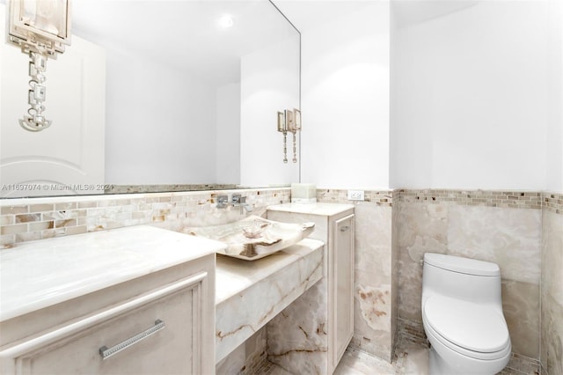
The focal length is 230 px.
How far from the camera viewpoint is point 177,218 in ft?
3.46

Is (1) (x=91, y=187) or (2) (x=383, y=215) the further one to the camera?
(2) (x=383, y=215)

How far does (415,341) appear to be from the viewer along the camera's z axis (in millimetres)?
1790

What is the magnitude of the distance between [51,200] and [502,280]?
2.48m

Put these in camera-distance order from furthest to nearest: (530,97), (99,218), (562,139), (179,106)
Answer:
(530,97) > (562,139) > (179,106) > (99,218)

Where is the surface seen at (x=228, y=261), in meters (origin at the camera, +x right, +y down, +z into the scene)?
(-0.23, 0.32, 1.01)

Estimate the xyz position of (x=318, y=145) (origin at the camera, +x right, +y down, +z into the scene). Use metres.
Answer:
(0.31, -0.34, 1.91)

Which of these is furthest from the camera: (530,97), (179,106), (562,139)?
(530,97)

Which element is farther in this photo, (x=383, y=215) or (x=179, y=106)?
(x=383, y=215)

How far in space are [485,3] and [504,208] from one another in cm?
148

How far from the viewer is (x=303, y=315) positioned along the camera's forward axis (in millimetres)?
1385

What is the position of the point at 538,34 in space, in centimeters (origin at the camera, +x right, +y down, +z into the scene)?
(171, -101, 154)

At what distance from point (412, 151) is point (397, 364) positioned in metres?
1.56

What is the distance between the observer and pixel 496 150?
1.64 meters

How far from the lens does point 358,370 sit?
1507 millimetres

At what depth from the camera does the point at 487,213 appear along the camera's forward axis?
1.65 meters

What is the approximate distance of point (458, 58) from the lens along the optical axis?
1.76 meters

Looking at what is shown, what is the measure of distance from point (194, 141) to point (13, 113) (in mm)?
601

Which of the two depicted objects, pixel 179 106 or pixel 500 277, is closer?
pixel 179 106

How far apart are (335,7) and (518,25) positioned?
49.3 inches

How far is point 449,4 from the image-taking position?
1.71 metres

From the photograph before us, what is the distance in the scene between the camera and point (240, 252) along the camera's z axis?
0.91 meters

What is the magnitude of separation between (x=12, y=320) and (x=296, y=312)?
52.0 inches
